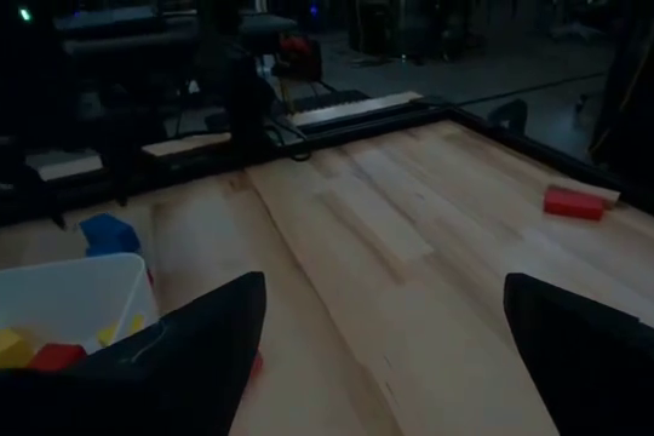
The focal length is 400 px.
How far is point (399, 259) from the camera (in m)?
0.410
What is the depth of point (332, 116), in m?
0.765
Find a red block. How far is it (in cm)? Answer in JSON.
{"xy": [567, 204], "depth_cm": 45.7}
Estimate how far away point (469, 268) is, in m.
0.395
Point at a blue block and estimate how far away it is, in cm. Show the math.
Position in the image: (109, 231)
Edge pixels: (81, 228), (136, 235)
Apparent span = √((136 - 81)² + (235 - 228)²) = 55 px
Real span ≈ 6.4 cm
Distance from the camera = focal length · real span / apparent span = 400 · 6.4 / 55 = 46.5 cm
